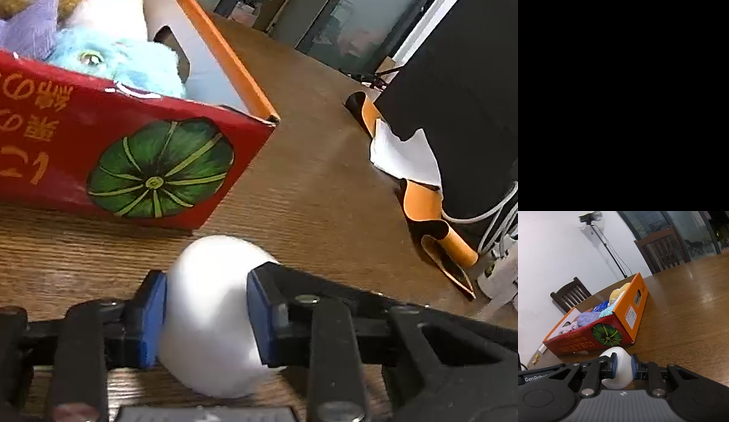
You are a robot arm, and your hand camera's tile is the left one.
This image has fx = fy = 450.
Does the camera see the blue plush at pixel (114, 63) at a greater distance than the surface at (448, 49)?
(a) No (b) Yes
(a) No
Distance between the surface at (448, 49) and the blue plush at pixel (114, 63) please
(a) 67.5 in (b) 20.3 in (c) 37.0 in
(b) 20.3 in
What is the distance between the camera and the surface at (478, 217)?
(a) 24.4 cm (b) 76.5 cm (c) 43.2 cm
(c) 43.2 cm
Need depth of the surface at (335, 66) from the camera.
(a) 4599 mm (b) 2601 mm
(b) 2601 mm
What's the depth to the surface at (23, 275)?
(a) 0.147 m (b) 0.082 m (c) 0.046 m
(a) 0.147 m
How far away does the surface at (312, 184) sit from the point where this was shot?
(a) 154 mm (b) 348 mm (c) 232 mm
(b) 348 mm
